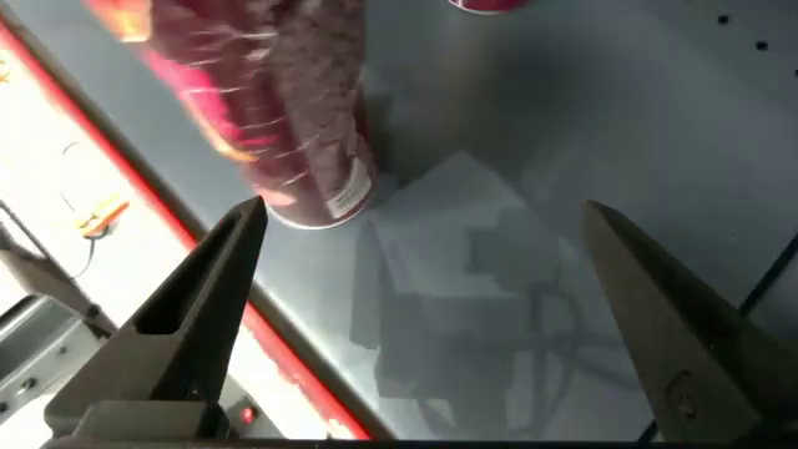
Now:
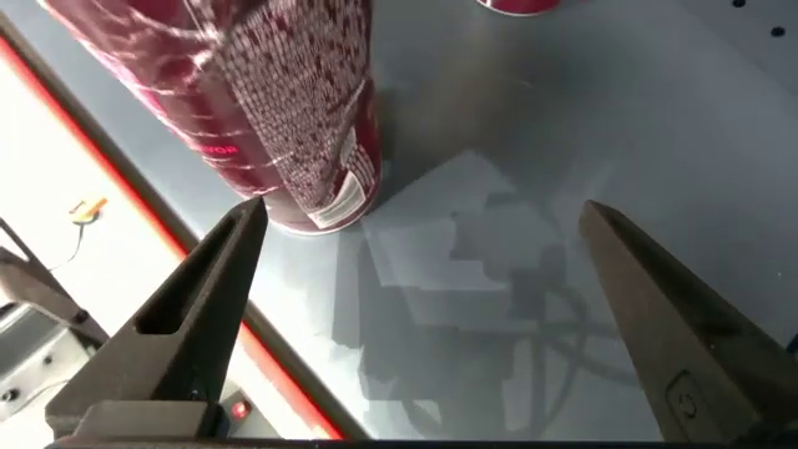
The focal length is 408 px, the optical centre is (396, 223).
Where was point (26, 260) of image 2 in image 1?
[43, 258]
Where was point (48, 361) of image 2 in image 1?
[62, 351]
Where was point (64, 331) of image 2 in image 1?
[78, 322]
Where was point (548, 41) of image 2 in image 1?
[517, 36]
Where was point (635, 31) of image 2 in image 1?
[598, 25]
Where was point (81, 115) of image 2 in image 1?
[94, 115]
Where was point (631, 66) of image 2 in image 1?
[595, 56]
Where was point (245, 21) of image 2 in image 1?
moved
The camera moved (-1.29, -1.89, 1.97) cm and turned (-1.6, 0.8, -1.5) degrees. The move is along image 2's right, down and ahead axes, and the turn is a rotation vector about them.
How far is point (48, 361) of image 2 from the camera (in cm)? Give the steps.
In image 1: (62, 351)
Lens distortion: small
Corrected for the turn = (62, 351) rotated by (1.6, -0.8, 1.5) degrees = (52, 331)
Parallax in y = 331 - 361 = -30 px
Pixels from centre = 331 - 223 = 108 px
Depth = (focal length · move down - pixels from centre · move ahead) / parallax = (408 · (-1.89) - 108 · 1.97) / (-30) = (-771.12 - 212.76) / (-30) = -983.88 / (-30) = 32.8 cm
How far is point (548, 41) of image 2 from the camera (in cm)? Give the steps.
In image 1: (517, 36)
Lens distortion: small
Corrected for the turn = (517, 36) rotated by (1.6, -0.8, 1.5) degrees = (517, 26)
Parallax in x = 517 - 548 = -31 px
Pixels from centre = 517 - 396 = 121 px
Depth = (focal length · move right - pixels from centre · move ahead) / parallax = (408 · (-1.29) - 121 · 1.97) / (-31) = (-526.32 - 238.37) / (-31) = -764.69 / (-31) = 24.7 cm
